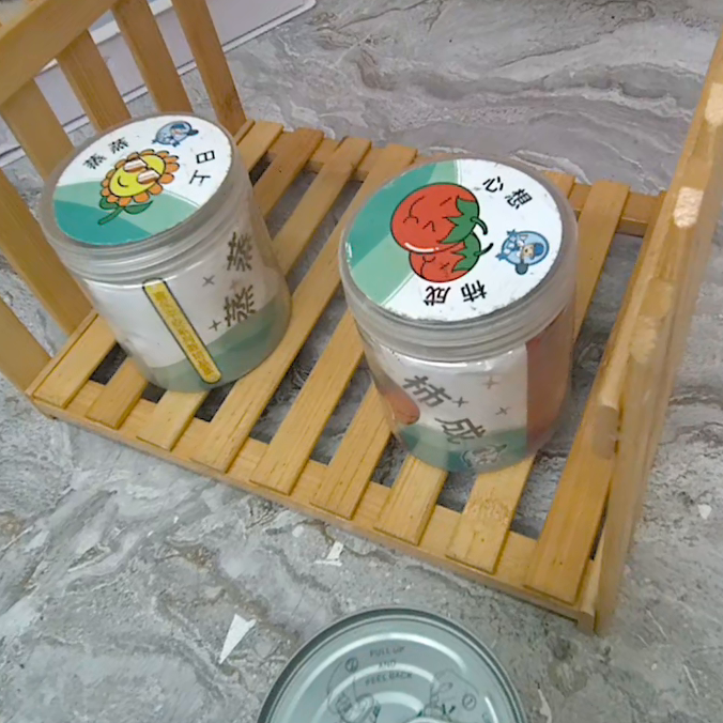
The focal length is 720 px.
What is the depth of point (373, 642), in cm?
20.5
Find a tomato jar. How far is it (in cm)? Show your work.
Location: (461, 244)
Edge pixels: (352, 314), (571, 314)
Apparent size = 571 − 352 = 219 px
True size ≈ 7.4 cm
Distance from the camera = focal length × true size / apparent size = 720 × 7.4 / 219 = 24.3 cm
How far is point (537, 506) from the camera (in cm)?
30.5
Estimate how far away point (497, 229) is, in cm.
25.1
